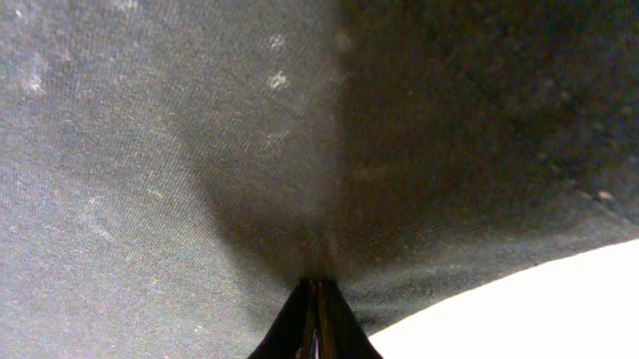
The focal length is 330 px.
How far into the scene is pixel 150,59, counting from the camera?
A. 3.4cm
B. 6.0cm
B. 6.0cm
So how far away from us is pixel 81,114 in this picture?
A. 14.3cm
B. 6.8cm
B. 6.8cm
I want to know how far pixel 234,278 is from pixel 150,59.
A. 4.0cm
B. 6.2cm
B. 6.2cm
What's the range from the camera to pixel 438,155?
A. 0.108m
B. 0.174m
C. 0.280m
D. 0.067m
D. 0.067m
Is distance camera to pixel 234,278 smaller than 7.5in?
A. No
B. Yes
B. Yes
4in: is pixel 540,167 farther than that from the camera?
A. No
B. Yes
A. No
